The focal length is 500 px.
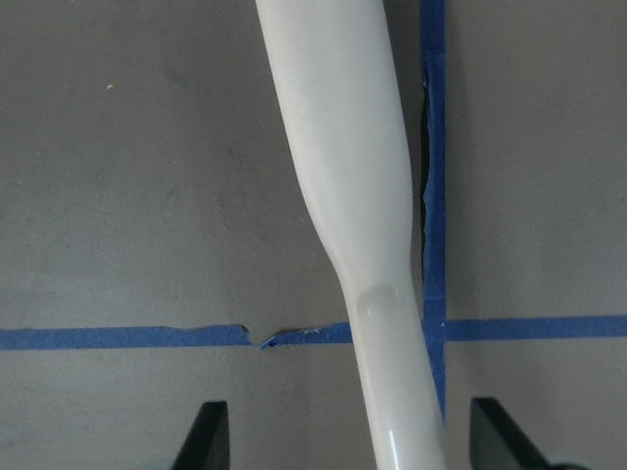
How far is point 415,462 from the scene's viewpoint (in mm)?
149

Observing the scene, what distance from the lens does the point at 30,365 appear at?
230 mm

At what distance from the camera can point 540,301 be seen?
0.705 feet

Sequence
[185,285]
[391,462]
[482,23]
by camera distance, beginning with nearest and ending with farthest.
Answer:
[391,462] < [482,23] < [185,285]

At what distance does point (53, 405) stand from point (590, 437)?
0.249 meters

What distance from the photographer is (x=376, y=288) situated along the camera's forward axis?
0.518 ft

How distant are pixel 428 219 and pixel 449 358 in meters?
0.064

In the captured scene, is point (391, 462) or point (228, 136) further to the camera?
point (228, 136)

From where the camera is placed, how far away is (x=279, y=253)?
0.217 m

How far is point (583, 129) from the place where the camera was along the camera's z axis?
204mm

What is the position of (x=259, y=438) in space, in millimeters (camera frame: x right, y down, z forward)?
(-25, 95, 230)

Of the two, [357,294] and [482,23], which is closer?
[357,294]

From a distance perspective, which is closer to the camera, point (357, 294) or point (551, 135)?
point (357, 294)

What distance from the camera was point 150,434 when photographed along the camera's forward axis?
232 millimetres

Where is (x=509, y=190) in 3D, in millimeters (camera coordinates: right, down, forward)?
(82, -19, 209)

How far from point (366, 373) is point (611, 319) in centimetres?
12.7

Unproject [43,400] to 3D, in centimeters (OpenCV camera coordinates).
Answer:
(-12.8, 7.8, 23.2)

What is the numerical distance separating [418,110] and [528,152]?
0.161 feet

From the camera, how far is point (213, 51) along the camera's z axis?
0.206 metres

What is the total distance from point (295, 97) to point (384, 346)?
0.084 metres

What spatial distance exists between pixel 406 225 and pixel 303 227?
63 millimetres

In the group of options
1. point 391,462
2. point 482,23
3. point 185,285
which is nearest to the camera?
point 391,462

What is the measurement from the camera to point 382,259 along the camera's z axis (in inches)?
6.23
